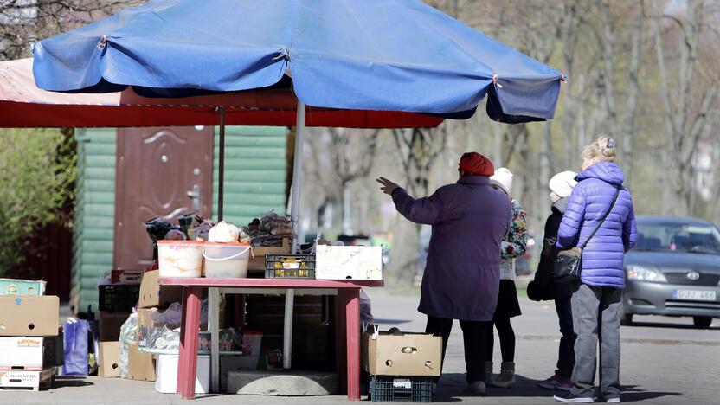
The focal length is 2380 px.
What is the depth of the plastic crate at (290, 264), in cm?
1629.7
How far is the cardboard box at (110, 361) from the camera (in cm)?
1967.2
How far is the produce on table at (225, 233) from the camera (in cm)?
1634.4
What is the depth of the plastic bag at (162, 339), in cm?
1778.1
